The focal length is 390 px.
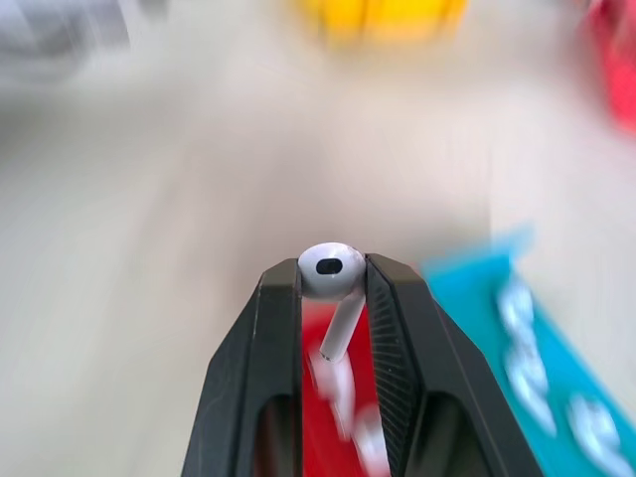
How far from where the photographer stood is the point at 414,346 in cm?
6.3

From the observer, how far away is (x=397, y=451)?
69mm

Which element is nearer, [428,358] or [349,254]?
[428,358]

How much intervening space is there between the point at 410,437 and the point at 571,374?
19.0 centimetres

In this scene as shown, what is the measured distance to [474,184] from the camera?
11.44 inches

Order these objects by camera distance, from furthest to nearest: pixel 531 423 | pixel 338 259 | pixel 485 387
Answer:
pixel 531 423 > pixel 338 259 > pixel 485 387

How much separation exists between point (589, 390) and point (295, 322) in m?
0.208

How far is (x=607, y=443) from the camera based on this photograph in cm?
18.6

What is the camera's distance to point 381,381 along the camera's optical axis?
78 mm

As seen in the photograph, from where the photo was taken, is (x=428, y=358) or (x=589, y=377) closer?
(x=428, y=358)

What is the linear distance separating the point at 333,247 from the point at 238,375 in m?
0.044

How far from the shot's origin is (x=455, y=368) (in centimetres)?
6.1

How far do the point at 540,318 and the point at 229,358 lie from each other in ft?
0.697

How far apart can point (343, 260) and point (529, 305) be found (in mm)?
174

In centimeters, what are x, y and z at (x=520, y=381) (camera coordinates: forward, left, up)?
(19.7, -10.5, -7.2)

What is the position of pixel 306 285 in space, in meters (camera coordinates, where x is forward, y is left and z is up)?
(0.097, 0.002, -0.011)

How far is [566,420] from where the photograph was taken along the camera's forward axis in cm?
19.1

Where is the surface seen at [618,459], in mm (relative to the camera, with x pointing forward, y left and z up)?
(182, -144, -104)

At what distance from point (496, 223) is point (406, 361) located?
0.234 meters

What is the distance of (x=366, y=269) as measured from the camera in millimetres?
97

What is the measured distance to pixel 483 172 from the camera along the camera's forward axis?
0.984 ft

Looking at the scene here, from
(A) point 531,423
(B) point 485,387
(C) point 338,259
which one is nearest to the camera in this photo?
(B) point 485,387
